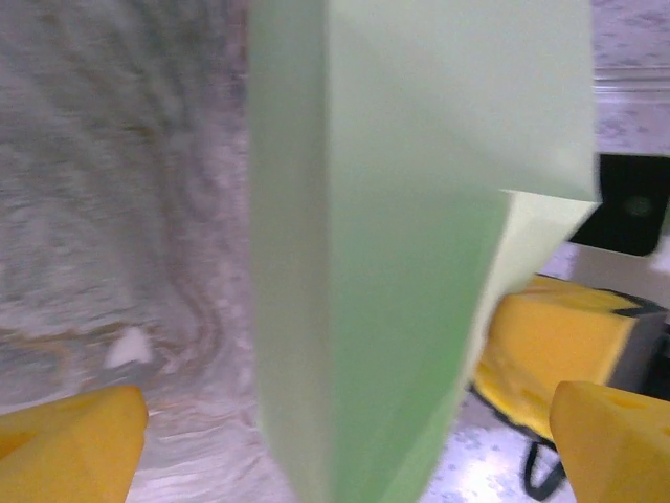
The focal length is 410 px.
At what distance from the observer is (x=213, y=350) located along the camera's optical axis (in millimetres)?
226

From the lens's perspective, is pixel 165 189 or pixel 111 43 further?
pixel 165 189

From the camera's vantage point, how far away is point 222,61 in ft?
0.642

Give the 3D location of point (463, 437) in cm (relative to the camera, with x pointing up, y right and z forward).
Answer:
(-33.0, 21.9, 72.8)

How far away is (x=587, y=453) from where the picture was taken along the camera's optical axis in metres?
0.080

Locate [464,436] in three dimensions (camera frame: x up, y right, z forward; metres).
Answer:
(-0.328, 0.221, 0.727)

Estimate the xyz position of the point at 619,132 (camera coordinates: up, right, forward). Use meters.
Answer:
(0.199, 0.465, 0.677)

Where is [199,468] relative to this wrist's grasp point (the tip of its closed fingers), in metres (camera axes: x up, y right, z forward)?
(-0.088, -0.081, 0.139)

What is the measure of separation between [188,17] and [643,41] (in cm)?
66.9

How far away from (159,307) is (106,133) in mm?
78

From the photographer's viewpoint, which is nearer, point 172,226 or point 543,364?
point 543,364

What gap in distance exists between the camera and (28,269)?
0.135m

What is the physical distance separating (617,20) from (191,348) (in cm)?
66.7

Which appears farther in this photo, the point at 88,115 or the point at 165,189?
the point at 165,189

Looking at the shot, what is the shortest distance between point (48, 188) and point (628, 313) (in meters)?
0.190

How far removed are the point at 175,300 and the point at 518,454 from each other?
2.304 ft

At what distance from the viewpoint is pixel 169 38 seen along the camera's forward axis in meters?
0.168

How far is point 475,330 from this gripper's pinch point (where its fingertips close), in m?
0.050

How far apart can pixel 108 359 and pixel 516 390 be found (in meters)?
0.157

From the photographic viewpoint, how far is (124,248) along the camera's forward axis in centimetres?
16.6

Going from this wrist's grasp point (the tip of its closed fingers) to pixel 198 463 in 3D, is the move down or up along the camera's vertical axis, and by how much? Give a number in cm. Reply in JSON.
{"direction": "down", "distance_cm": 8.4}

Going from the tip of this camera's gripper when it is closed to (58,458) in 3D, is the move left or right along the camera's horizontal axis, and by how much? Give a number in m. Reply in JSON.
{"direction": "left", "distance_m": 0.048}

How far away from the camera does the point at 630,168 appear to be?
172 millimetres

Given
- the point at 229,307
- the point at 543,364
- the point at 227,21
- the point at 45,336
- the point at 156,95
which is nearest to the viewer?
the point at 543,364

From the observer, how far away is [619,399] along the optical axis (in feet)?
0.257

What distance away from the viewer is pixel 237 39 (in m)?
0.202

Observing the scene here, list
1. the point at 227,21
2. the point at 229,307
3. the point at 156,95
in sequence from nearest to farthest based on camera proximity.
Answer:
the point at 156,95
the point at 227,21
the point at 229,307
